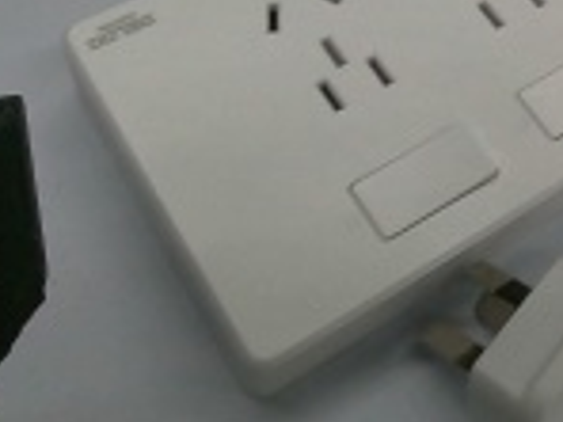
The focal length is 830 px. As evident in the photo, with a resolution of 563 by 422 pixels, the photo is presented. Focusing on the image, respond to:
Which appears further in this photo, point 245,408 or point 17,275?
point 245,408

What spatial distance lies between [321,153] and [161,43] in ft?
0.142

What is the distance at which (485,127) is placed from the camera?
0.174 meters

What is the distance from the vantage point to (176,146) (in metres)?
0.172

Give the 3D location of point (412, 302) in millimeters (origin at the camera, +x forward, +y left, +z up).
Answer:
(173, -28, -19)

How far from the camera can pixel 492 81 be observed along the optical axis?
178 millimetres

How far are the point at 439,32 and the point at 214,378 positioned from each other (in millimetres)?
90

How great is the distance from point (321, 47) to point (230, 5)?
0.91 inches

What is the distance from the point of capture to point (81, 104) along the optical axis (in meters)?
0.203

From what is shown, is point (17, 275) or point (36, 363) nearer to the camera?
point (17, 275)

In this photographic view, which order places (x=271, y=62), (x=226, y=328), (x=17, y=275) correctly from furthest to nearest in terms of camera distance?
1. (x=271, y=62)
2. (x=226, y=328)
3. (x=17, y=275)

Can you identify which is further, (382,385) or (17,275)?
(382,385)

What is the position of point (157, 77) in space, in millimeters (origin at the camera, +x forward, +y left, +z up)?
(178, 26, 29)

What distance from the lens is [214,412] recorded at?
17.7 cm

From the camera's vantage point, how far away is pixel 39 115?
0.202m

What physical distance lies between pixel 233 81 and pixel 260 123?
0.038 feet

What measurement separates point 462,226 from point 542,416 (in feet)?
0.133

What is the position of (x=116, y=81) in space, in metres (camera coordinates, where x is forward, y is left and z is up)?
(0.177, 0.034, 0.028)

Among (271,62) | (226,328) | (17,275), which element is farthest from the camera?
(271,62)

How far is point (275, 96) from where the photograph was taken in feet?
0.578

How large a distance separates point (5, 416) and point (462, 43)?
123 mm

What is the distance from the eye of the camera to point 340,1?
7.31 inches

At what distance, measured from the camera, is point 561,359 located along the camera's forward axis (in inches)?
5.68
